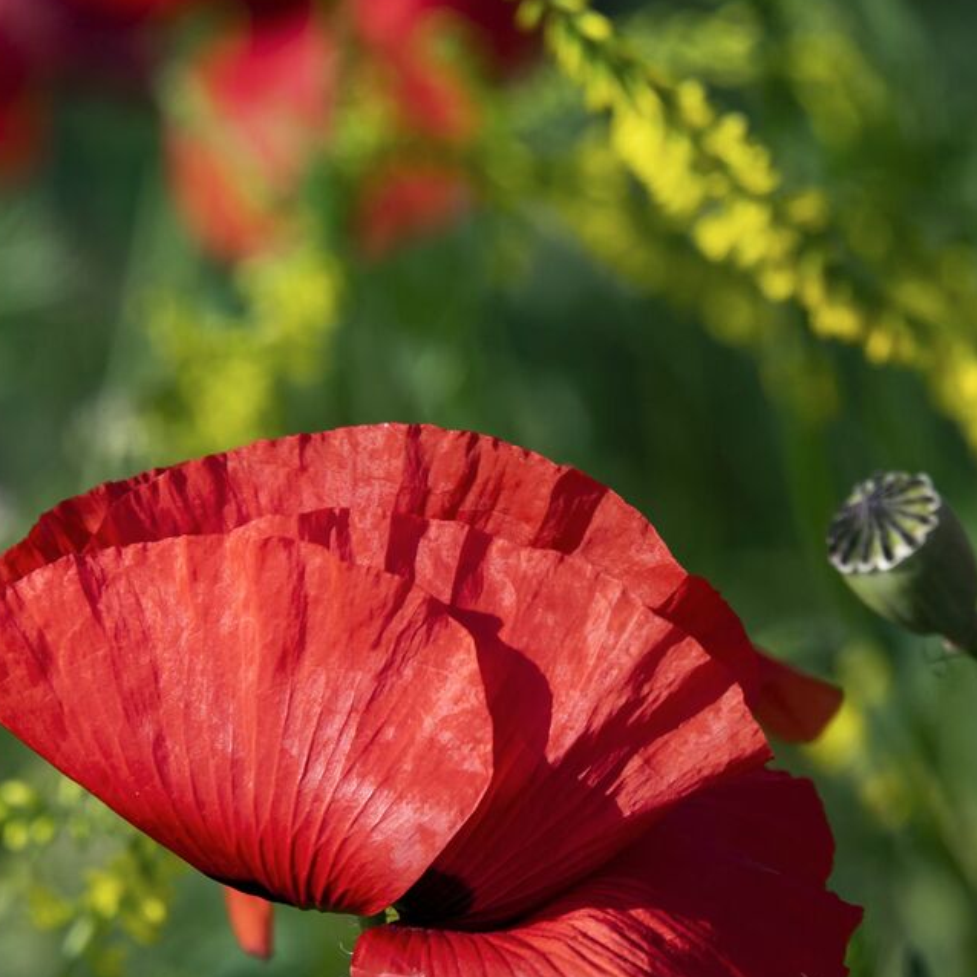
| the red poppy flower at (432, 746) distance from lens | 26 centimetres |
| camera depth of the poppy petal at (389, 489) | 28 centimetres |
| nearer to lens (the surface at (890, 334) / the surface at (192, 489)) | The surface at (192, 489) |
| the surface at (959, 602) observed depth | 29 centimetres |
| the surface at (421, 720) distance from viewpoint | 26 centimetres |
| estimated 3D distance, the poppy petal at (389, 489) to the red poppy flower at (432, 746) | 2 centimetres |
